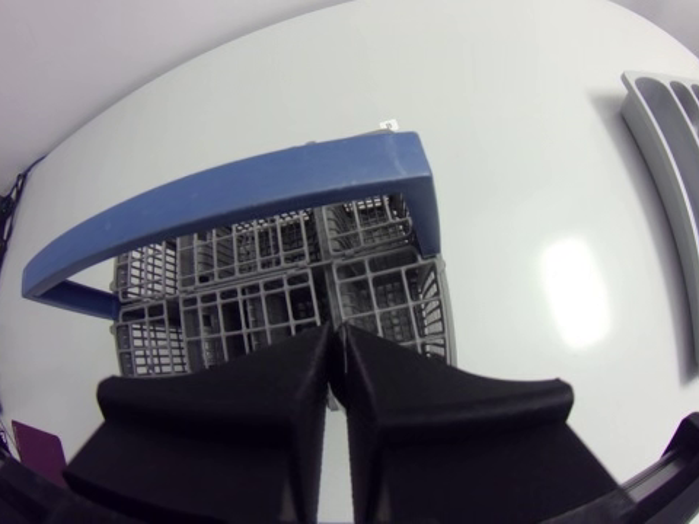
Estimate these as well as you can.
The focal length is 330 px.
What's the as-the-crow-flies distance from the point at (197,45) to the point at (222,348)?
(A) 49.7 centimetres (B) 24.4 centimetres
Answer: A
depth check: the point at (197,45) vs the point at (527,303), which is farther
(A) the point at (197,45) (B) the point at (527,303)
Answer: A
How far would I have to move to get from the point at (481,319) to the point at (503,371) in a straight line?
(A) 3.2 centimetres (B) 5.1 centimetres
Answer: B
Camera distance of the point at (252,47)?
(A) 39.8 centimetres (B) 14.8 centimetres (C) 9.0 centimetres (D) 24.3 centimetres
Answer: A
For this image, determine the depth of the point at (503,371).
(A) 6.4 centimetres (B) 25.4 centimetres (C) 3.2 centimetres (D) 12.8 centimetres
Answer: B
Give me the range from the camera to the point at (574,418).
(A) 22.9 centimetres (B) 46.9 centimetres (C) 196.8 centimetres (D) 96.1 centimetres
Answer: A
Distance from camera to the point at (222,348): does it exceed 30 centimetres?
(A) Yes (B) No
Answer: B
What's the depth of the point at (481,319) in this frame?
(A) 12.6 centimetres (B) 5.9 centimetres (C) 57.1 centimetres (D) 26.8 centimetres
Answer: D
